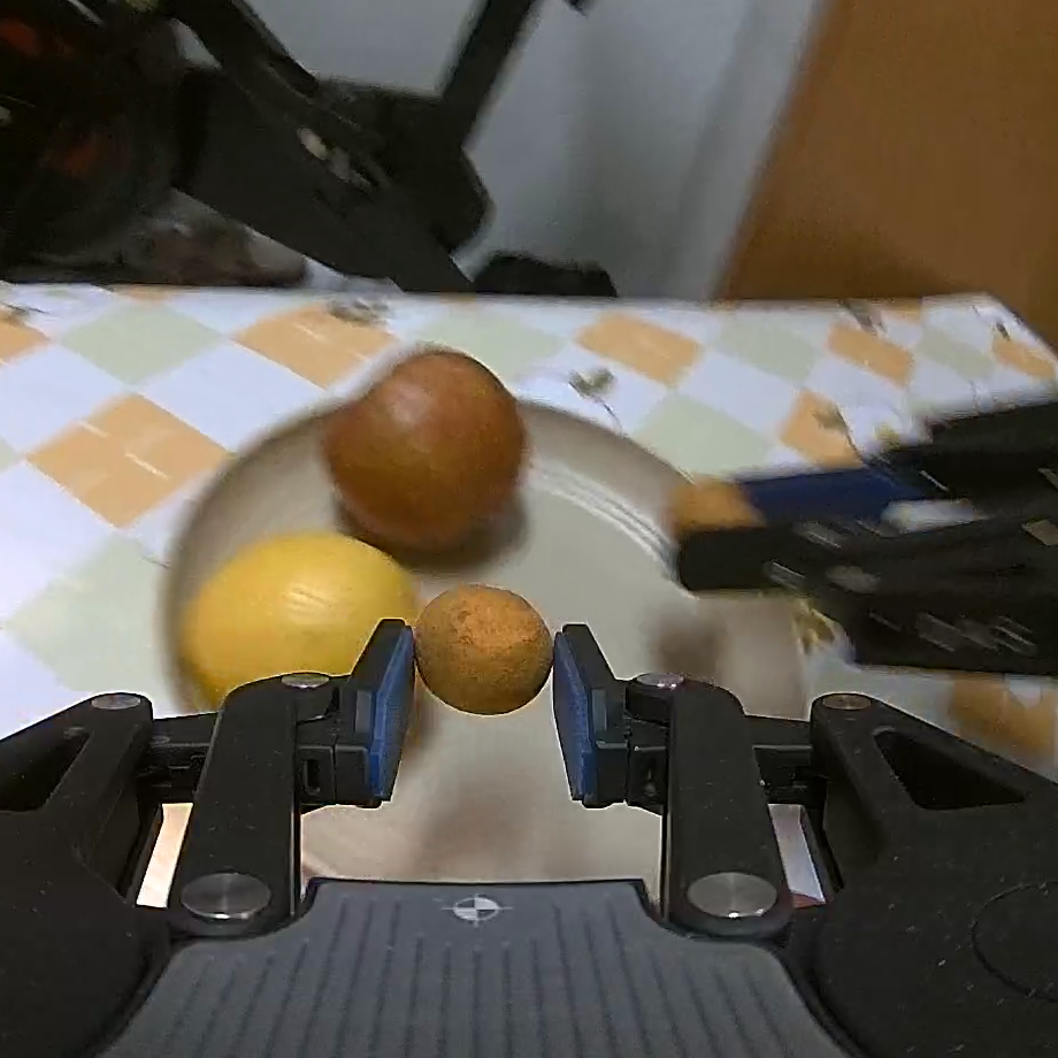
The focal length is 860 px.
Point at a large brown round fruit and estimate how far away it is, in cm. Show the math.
Pixel: (427, 455)
Opposite edges: (351, 518), (508, 391)
Span in pixels = √((508 − 351)² + (518 − 391)²) = 202 px
True span ≈ 6.2 cm
Distance = focal length × true span ÷ span in pixels = 860 × 6.2 ÷ 202 = 26.4 cm
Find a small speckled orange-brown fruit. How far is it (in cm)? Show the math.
Pixel: (484, 651)
Opposite edges: (483, 585), (483, 715)
Span in pixels = 715 − 585 = 130 px
True span ≈ 2.4 cm
Distance = focal length × true span ÷ span in pixels = 860 × 2.4 ÷ 130 = 15.9 cm
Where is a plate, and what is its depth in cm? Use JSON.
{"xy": [588, 490], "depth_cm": 31.2}
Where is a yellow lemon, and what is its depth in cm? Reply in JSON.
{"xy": [294, 611], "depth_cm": 19.4}
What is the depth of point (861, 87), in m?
0.503
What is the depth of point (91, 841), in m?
0.065
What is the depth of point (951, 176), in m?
0.522
